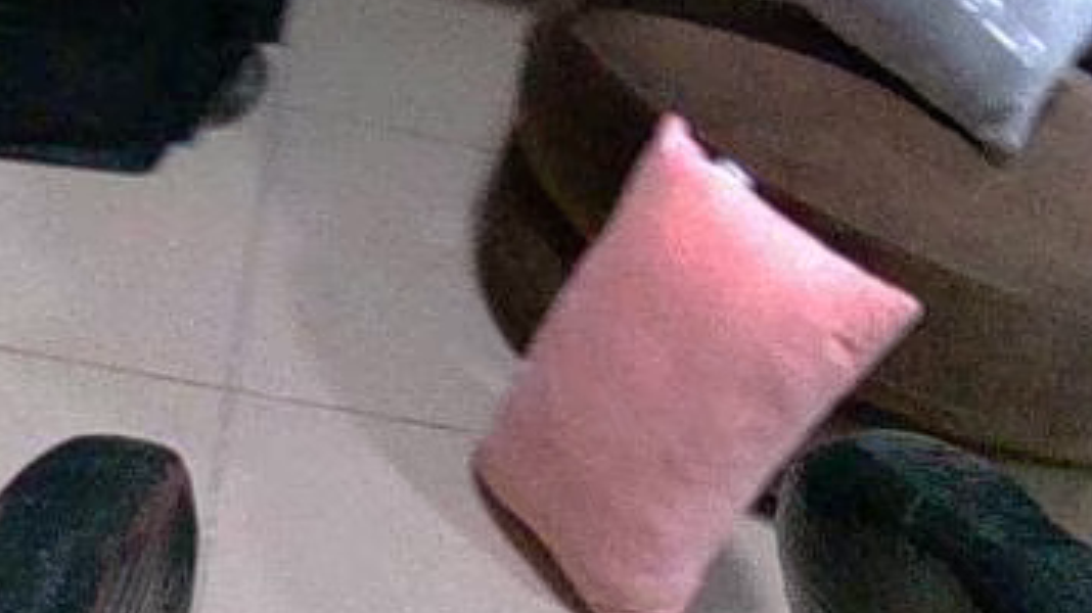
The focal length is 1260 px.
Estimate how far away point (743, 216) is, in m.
0.940
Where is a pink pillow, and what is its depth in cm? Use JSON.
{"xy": [707, 332], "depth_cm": 92.2}
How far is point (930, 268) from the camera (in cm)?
97.4
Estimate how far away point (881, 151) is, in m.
0.993
